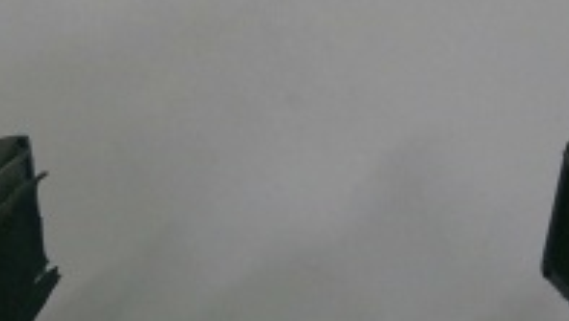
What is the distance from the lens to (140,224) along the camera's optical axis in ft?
0.423

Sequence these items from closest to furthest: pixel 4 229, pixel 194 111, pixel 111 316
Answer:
pixel 4 229 < pixel 111 316 < pixel 194 111

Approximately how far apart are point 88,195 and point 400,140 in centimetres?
7.1

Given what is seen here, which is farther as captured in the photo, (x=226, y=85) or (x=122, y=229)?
(x=226, y=85)

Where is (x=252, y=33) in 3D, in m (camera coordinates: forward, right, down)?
(0.157, -0.008, -0.031)

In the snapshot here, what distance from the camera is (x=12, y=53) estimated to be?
0.145m

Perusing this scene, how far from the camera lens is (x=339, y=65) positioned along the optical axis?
15.6cm

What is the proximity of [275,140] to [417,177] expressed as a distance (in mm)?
33

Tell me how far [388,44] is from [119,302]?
0.091m

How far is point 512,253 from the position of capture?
0.137 metres

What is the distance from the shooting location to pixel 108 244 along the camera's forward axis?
126 mm

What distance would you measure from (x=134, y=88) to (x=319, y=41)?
0.155 ft

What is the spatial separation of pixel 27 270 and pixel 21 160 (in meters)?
0.016

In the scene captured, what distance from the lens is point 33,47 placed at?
14.7 centimetres

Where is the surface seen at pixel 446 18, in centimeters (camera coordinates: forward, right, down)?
(16.8, 4.2, -3.7)

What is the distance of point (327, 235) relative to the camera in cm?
13.3

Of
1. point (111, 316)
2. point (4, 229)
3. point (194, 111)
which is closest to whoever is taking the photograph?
point (4, 229)

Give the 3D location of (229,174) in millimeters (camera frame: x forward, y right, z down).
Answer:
(137, -12, 3)

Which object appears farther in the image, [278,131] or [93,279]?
[278,131]

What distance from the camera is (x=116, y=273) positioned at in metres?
0.123

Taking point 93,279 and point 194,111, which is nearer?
point 93,279

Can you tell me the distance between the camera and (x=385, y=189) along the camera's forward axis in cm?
14.1

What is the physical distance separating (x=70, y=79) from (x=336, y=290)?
0.077 metres
